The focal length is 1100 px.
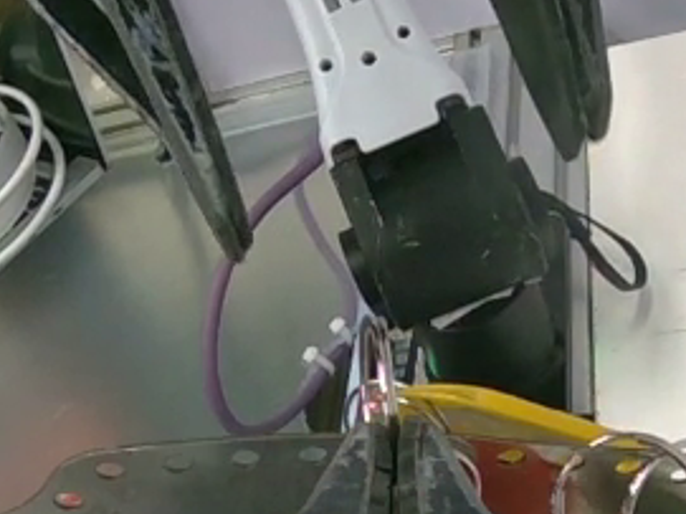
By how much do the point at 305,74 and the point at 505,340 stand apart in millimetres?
376

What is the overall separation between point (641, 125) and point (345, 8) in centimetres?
24.7

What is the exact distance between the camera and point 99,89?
786mm

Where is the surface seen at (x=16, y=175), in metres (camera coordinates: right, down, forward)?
(-0.209, -0.051, 0.720)

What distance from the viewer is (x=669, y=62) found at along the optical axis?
0.666 meters

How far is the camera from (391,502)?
113 millimetres

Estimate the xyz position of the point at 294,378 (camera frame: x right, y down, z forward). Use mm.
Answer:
(-25, 65, 585)

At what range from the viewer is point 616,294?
0.543 metres

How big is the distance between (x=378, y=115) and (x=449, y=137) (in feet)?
0.101

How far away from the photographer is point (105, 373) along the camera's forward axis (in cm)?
64.6

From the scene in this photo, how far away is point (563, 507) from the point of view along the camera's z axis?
156mm

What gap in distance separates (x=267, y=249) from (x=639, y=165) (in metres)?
0.228

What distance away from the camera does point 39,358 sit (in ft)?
2.231

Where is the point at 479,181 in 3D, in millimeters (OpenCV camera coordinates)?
(54, -29, 430)

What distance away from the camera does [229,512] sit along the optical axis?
6.13 inches

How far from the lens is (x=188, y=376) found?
61.6 cm

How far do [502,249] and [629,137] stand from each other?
0.236 meters
